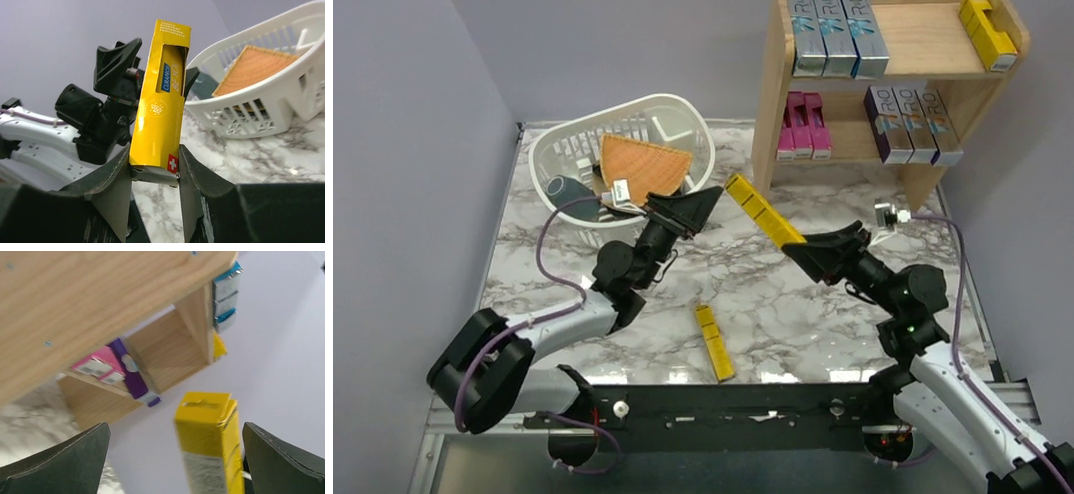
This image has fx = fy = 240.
Aligning the TCP with the carton located at [210, 462] requires a shift to the right.
